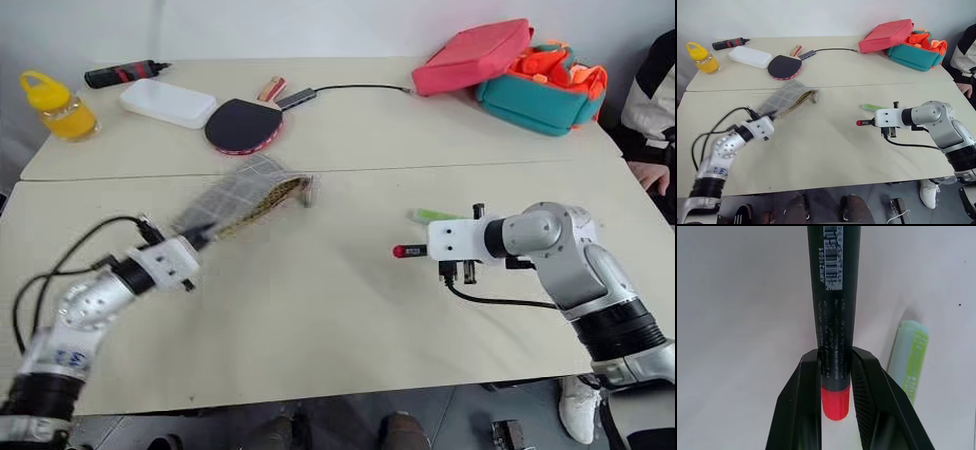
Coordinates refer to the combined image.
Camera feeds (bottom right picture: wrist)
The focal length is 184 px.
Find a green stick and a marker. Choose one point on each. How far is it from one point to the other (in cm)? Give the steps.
Green stick: pixel (909, 359), depth: about 13.7 cm
Marker: pixel (833, 296), depth: about 6.7 cm
Offset across the image: about 6.8 cm
Depth offset = 13.7 - 6.7 = 7.0 cm
Distance = sqrt(offset across the image^2 + depth offset^2) = sqrt(6.8^2 + 7.0^2) = 9.8 cm
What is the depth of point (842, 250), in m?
0.060
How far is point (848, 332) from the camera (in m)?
0.079
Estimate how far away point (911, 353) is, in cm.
13.7
